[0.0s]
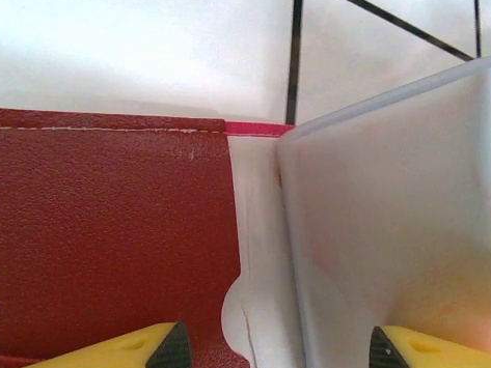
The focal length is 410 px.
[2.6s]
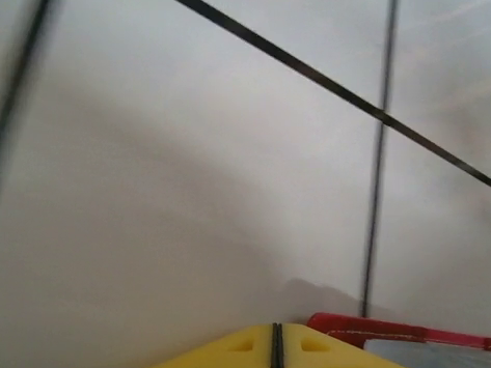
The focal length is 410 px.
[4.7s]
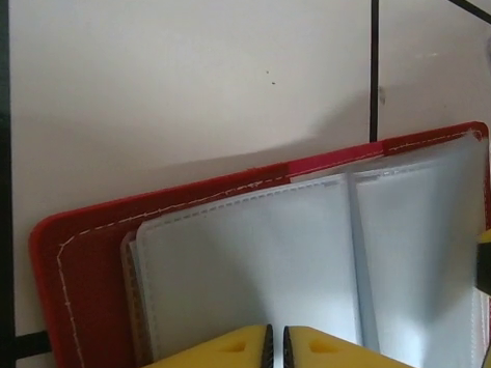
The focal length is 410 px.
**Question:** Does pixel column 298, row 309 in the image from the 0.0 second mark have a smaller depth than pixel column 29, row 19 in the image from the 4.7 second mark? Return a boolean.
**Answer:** false

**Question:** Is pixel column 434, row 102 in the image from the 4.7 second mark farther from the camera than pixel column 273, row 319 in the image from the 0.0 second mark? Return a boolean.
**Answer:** true

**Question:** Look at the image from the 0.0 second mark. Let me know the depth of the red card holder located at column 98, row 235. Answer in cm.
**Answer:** 9.6 cm

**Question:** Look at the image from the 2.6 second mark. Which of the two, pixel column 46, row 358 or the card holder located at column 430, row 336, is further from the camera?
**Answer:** the card holder located at column 430, row 336

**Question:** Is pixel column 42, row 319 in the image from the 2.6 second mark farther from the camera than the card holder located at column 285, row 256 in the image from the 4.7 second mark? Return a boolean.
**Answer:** false

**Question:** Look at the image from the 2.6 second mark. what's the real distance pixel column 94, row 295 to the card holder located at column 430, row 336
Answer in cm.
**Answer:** 10.3 cm

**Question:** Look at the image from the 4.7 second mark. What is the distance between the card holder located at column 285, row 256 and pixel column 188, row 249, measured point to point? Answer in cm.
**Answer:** 2.7 cm

